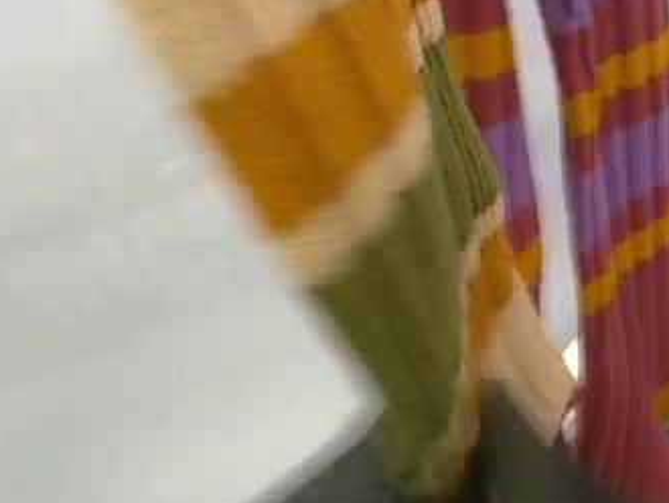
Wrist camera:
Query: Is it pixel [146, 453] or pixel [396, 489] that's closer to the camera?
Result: Pixel [396, 489]
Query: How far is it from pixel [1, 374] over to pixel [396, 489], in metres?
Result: Approx. 0.414 meters
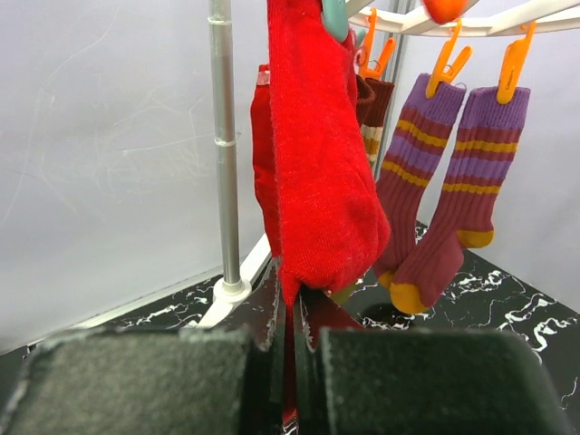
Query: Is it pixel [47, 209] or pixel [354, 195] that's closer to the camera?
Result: Pixel [354, 195]
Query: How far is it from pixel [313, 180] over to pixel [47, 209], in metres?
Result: Approx. 0.468 meters
